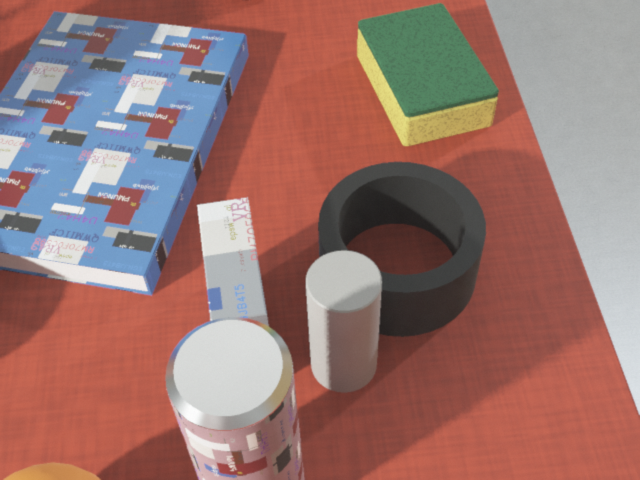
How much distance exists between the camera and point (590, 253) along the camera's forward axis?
166.9cm

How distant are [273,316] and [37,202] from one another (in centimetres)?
17.7

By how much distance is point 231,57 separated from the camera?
63.4cm

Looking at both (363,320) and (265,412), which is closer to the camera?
(265,412)

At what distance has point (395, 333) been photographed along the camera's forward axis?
502 millimetres

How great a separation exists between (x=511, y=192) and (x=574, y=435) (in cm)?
18.0

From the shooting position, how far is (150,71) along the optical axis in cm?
62.6

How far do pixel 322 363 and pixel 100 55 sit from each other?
0.323 m

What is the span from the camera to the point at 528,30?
2.100 m

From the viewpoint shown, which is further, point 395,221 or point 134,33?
point 134,33

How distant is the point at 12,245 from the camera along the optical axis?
527mm

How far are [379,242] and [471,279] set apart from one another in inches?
3.09

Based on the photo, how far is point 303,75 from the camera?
65.1 cm

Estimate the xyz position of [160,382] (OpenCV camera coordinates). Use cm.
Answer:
(-9.4, 8.4, 48.9)

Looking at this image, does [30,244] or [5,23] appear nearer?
[30,244]

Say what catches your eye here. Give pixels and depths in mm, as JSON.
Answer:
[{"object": "sponge", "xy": [426, 74], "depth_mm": 596}]

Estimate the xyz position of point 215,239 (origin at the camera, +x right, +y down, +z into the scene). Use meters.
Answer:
(-0.057, 0.000, 0.456)

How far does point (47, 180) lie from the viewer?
56.1 centimetres
